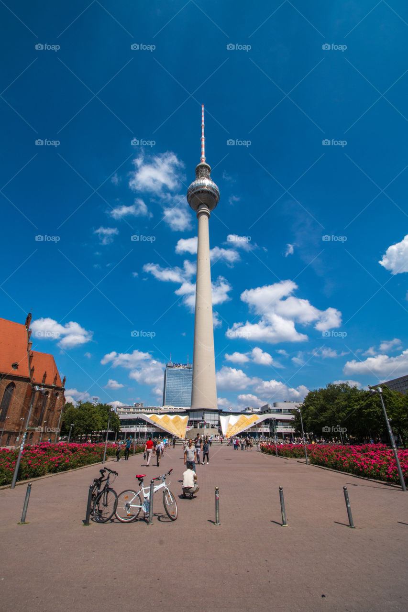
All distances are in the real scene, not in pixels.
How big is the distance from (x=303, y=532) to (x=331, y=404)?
5283 cm

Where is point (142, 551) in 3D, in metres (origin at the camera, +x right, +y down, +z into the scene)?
(-1.34, 5.34, 6.35)

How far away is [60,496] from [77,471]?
8477 mm

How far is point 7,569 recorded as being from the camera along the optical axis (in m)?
5.50

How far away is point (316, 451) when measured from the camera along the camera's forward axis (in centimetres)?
2447

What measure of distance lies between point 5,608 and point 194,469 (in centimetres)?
1403

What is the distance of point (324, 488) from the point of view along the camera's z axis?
13.9 meters

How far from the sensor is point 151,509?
830 centimetres

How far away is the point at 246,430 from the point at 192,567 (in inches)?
2811

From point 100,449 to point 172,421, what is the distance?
118ft

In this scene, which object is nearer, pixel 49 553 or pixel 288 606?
pixel 288 606

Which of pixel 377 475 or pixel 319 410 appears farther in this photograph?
pixel 319 410

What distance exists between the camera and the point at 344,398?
5256cm

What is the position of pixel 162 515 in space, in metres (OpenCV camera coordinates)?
(-1.32, 6.66, 9.28)

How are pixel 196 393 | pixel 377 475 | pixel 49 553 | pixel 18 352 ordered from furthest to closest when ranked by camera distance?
pixel 196 393, pixel 18 352, pixel 377 475, pixel 49 553

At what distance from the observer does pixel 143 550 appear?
6.46 metres

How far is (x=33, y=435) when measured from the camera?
52.4m

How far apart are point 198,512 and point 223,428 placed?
57.8 meters

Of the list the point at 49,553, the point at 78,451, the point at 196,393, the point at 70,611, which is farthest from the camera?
the point at 196,393

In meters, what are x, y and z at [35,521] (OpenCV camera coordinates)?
(-4.83, 6.19, 8.38)

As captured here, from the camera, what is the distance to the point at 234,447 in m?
44.4

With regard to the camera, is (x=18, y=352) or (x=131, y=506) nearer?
(x=131, y=506)

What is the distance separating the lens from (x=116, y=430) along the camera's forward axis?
7631 centimetres
